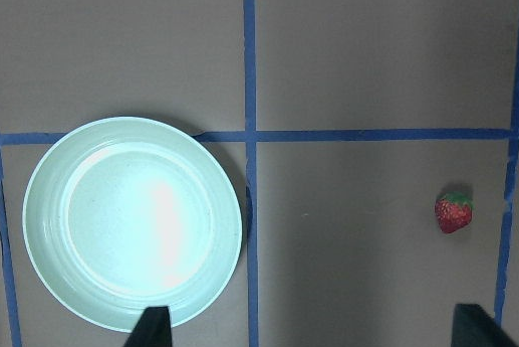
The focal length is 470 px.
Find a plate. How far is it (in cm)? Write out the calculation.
Position in the image: (134, 224)
Opposite edges: (24, 234), (239, 211)
Apparent size = sqrt((239 - 24)^2 + (234 - 211)^2) = 216 px
Real size ≈ 19.4 cm
Depth = focal length * real size / apparent size = 470 * 19.4 / 216 = 42.2 cm
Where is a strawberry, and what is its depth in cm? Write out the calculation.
Position in the image: (453, 209)
Opposite edges: (437, 218), (471, 202)
Apparent size = sqrt((471 - 437)^2 + (218 - 202)^2) = 38 px
Real size ≈ 3.2 cm
Depth = focal length * real size / apparent size = 470 * 3.2 / 38 = 39.6 cm
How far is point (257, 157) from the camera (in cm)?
42.8
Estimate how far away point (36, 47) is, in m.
0.413
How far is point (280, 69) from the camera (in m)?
0.413
